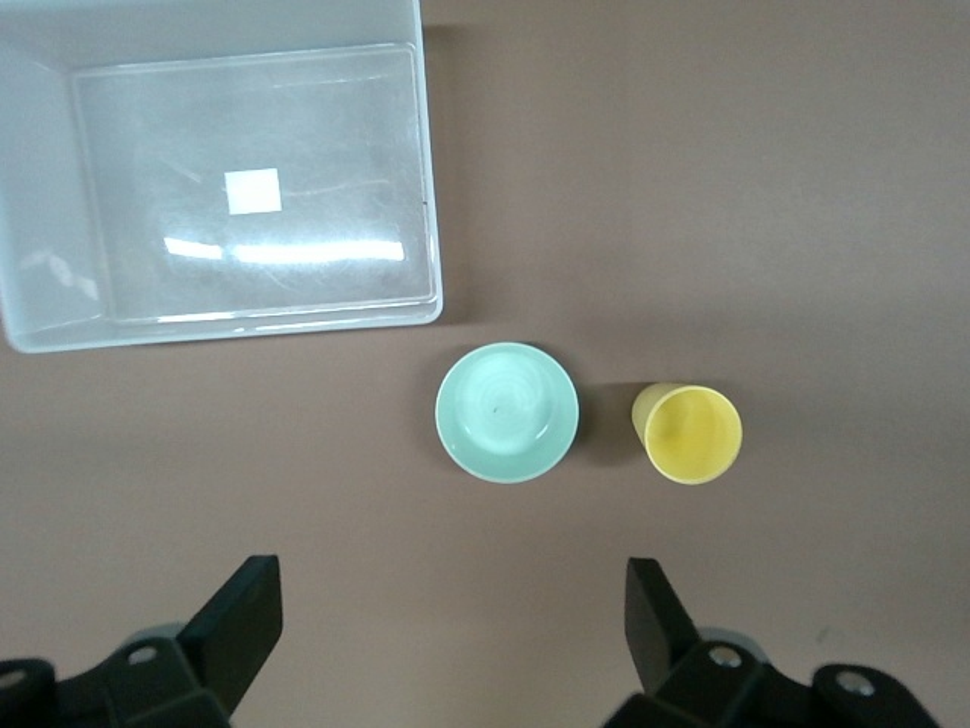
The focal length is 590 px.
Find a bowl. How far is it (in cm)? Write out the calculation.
Location: (506, 411)
Edge pixels: (435, 413), (579, 413)
Size in pixels = 579 - 435 = 144 px
Real size ~ 12.4 cm
Distance = focal length * real size / size in pixels = 590 * 12.4 / 144 = 50.8 cm
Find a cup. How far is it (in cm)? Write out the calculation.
Location: (693, 434)
Edge pixels: (637, 433), (741, 433)
Size in pixels = 741 - 637 = 104 px
Real size ~ 8.1 cm
Distance = focal length * real size / size in pixels = 590 * 8.1 / 104 = 46.0 cm
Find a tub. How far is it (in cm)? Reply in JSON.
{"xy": [432, 228], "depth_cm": 43.5}
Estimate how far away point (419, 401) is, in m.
0.54
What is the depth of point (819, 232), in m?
0.51
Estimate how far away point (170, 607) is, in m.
0.56
